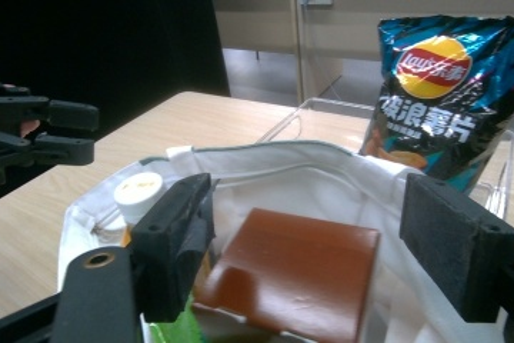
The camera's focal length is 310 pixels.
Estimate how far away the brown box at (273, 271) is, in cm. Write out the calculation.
Real span ≈ 4.8 cm
Opposite edges: (220, 260), (367, 290)
Span in the image = √((367 − 220)² + (290 − 260)²) = 150 px
Depth = focal length × real span ÷ span in the image = 310 × 4.8 ÷ 150 = 9.9 cm
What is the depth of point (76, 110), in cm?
29.6
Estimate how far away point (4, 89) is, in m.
0.280
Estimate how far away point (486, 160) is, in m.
0.293
